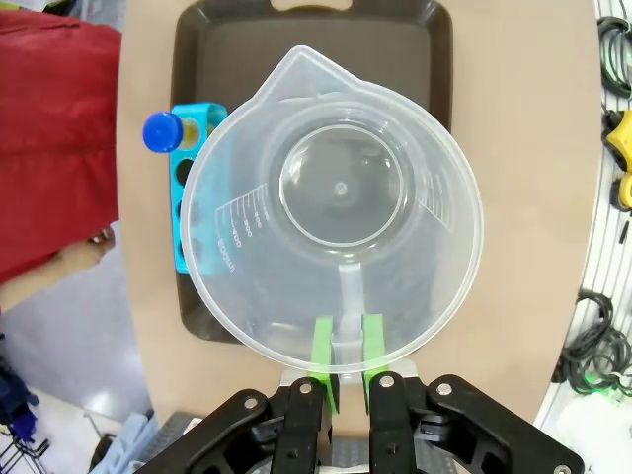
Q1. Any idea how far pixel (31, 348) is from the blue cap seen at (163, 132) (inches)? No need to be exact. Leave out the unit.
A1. 94

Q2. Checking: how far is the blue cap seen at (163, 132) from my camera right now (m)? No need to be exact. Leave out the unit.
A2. 0.26

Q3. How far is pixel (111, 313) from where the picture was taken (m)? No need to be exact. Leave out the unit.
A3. 1.53

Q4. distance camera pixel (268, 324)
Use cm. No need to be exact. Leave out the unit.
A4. 13

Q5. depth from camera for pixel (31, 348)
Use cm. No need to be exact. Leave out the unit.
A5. 171

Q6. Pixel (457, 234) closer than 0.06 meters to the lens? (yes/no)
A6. no

